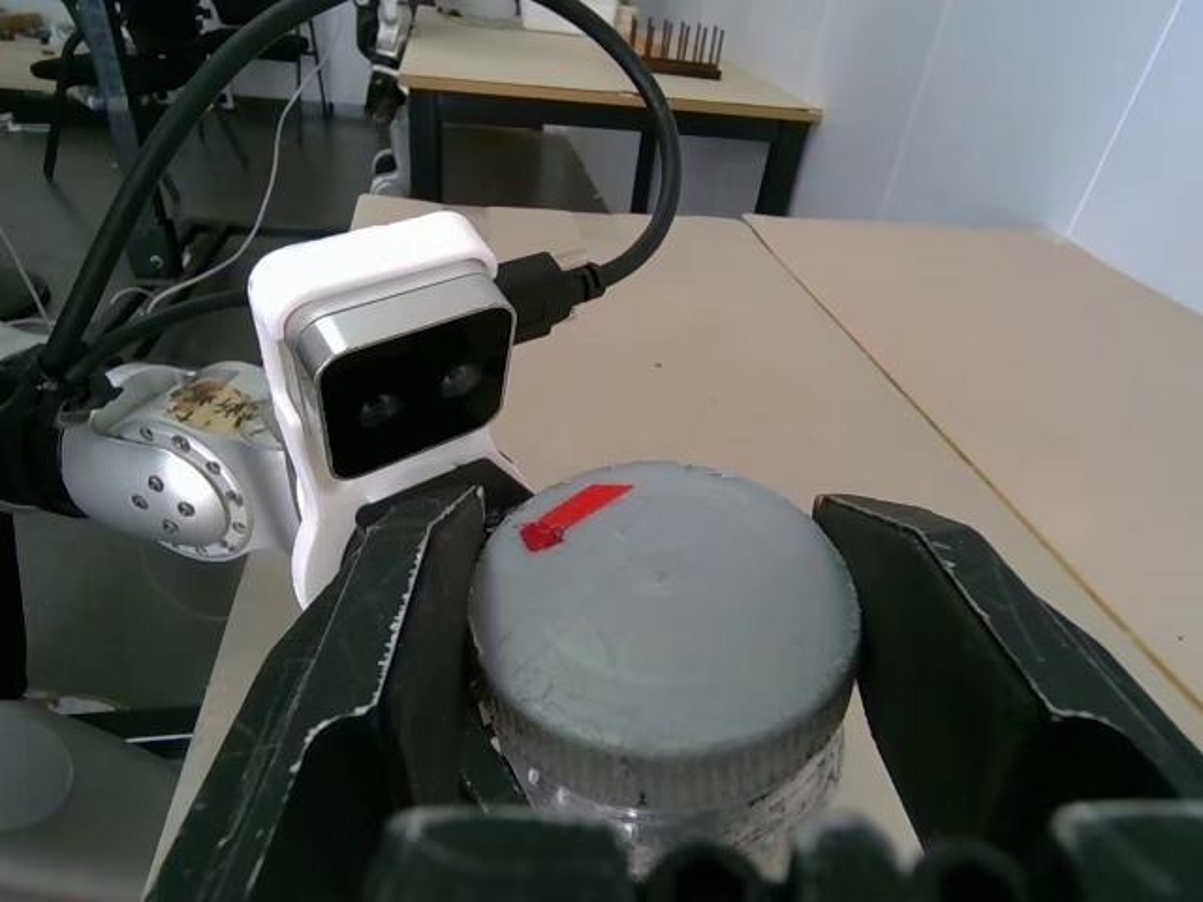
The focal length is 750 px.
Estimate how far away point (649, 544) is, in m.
0.091
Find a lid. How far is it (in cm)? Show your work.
Location: (662, 604)
Edges: (474, 635), (858, 635)
Size in pixels = 858 - 474 = 384 px
Real size ≈ 4.3 cm
Distance from the camera = focal length × real size / size in pixels = 750 × 4.3 / 384 = 8.4 cm
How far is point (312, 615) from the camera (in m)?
0.068
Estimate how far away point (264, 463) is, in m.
0.229
